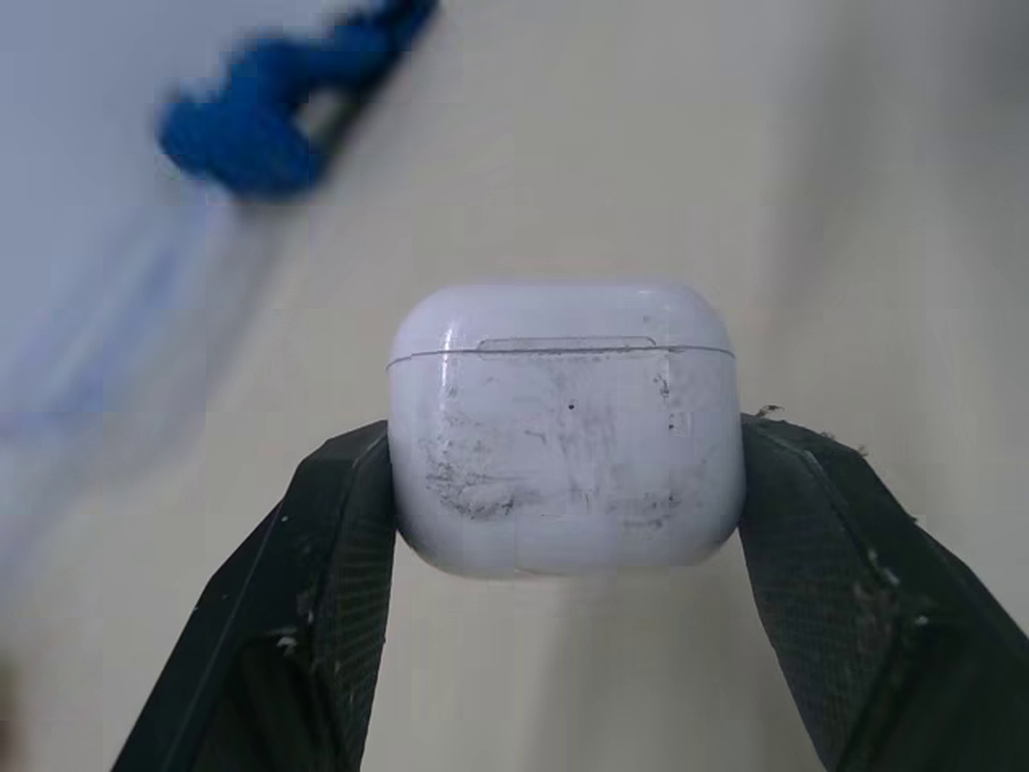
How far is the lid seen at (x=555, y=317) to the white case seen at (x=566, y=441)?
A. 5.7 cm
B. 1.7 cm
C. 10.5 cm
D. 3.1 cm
B. 1.7 cm
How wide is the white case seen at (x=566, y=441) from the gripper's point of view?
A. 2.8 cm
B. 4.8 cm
B. 4.8 cm
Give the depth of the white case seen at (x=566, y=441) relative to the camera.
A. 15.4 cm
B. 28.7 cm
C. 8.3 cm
C. 8.3 cm
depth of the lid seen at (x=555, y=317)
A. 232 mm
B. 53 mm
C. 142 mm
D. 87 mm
D. 87 mm
